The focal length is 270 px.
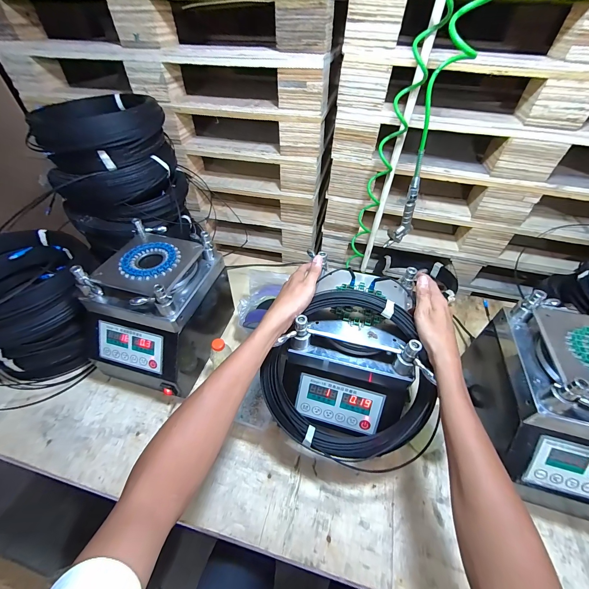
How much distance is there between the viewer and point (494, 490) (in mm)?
293

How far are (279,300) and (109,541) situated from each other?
319mm

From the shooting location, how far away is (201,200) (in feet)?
3.506

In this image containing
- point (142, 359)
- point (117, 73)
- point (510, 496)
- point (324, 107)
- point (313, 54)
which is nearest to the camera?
point (510, 496)

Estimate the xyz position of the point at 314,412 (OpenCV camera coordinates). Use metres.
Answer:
(0.037, 0.223, 0.510)

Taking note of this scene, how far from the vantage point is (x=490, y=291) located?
962mm

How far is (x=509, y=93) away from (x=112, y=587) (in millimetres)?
1384

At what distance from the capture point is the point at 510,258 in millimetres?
876

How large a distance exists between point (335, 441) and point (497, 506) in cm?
24.5

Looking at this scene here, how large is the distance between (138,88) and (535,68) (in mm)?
1024

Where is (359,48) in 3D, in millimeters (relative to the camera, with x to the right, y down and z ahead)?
(151, -571, 630)

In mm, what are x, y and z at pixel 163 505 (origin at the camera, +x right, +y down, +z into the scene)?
(-137, 220, 282)

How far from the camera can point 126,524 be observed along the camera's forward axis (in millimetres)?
257

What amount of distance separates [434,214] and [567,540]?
0.774 m

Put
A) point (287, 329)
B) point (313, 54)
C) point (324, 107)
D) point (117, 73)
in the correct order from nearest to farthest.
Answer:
point (287, 329) < point (313, 54) < point (324, 107) < point (117, 73)

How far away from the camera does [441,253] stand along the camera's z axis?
0.931m

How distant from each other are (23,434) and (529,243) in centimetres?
152.7

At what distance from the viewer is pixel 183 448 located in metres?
0.312

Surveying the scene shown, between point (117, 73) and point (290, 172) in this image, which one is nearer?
point (290, 172)

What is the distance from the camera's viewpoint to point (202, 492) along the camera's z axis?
20.71 inches

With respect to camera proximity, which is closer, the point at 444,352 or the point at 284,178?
the point at 444,352

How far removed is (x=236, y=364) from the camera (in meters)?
0.371
